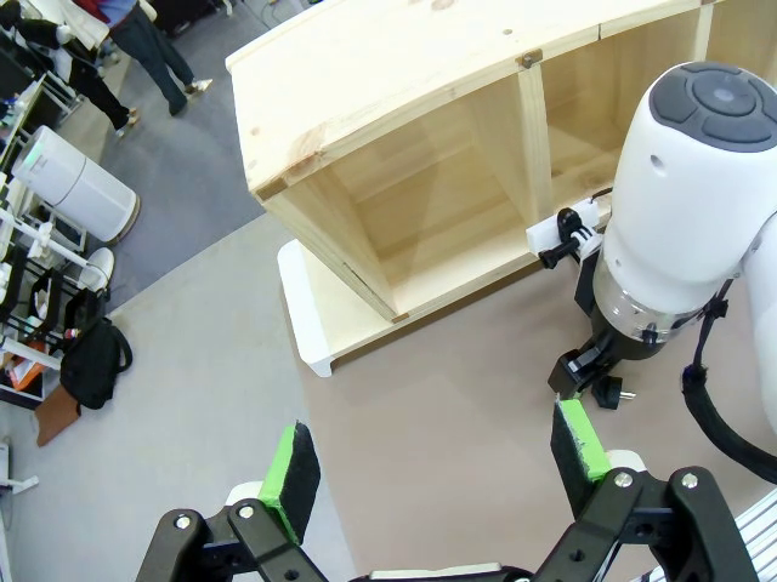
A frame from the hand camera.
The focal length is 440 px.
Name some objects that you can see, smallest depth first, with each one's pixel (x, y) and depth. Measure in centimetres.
wooden shelf: [409, 148]; 52.9 cm
white cylindrical air purifier: [50, 166]; 173.6 cm
black backpack: [90, 367]; 182.3 cm
brown cardboard piece: [60, 410]; 191.9 cm

